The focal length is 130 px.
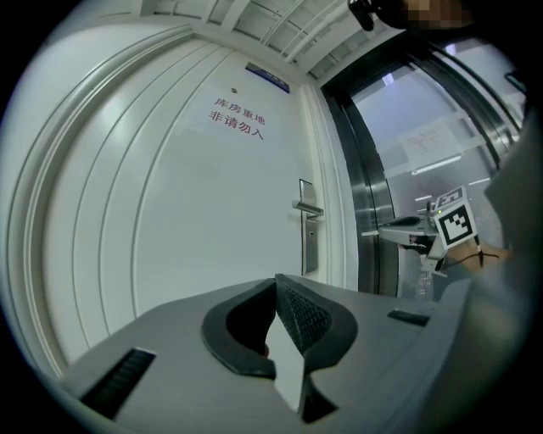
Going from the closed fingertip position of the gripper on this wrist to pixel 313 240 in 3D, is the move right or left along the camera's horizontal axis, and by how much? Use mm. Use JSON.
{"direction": "right", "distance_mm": 129}

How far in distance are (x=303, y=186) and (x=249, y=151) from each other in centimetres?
22.5

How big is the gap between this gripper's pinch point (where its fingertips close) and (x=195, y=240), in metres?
0.215

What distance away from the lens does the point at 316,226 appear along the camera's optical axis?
447 mm

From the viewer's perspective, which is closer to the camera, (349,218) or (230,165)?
(230,165)

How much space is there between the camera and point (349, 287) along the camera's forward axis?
1.575 ft

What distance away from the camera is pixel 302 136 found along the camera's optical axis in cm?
53.4

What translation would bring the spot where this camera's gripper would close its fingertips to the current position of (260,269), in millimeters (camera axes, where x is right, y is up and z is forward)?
(-41, -86, 200)

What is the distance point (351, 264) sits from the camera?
514 millimetres

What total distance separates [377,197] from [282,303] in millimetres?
830

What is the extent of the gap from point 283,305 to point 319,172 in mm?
516

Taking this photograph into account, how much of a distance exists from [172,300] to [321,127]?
2.898 feet

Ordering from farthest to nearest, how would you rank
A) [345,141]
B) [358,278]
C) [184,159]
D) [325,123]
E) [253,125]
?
[345,141] > [325,123] > [358,278] > [253,125] > [184,159]

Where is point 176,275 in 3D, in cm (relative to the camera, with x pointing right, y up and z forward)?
(-19.4, -12.0, 20.4)

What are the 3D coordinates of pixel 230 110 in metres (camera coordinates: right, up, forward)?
(-0.144, 0.349, 0.341)

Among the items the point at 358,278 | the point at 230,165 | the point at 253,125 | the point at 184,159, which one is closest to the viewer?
the point at 184,159

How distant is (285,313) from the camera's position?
0.086 m

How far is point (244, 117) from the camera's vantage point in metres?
0.369

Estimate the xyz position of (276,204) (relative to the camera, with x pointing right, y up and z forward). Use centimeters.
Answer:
(0.7, 3.2, 37.6)

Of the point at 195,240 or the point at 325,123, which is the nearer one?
the point at 195,240

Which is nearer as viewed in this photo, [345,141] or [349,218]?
[349,218]

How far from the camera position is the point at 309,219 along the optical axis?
1.419ft

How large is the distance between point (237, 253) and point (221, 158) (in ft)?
0.792

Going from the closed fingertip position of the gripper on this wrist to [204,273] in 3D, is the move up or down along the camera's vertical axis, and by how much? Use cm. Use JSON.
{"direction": "down", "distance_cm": 6.9}

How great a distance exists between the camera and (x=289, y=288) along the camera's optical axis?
0.275 ft

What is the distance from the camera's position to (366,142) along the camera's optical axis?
69.9 centimetres

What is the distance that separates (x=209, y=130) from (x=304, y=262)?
1.584 ft
